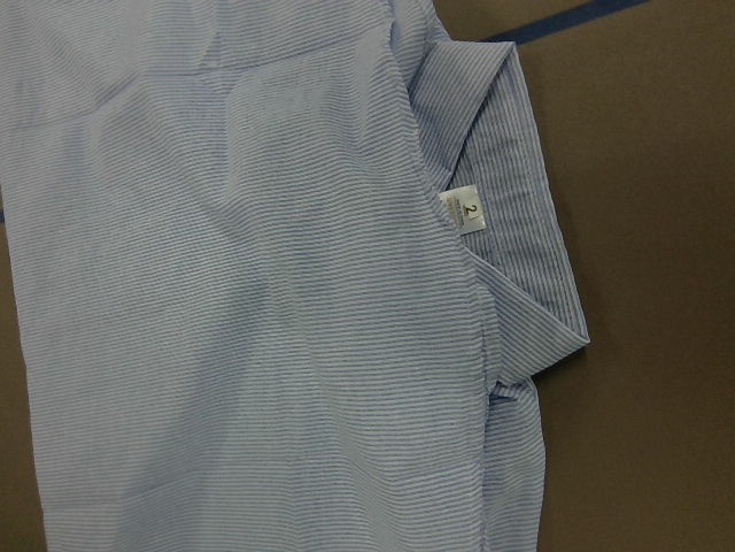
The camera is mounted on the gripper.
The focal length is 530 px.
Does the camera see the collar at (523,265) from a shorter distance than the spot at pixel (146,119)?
yep
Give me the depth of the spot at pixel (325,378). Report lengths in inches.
Approximately 11.5 inches.
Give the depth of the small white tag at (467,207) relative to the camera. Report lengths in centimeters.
It's 29.8 centimeters away.
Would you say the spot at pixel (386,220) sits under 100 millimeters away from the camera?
nope
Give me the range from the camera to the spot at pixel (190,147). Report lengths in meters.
Maybe 0.341 meters.
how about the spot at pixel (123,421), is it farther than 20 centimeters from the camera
yep
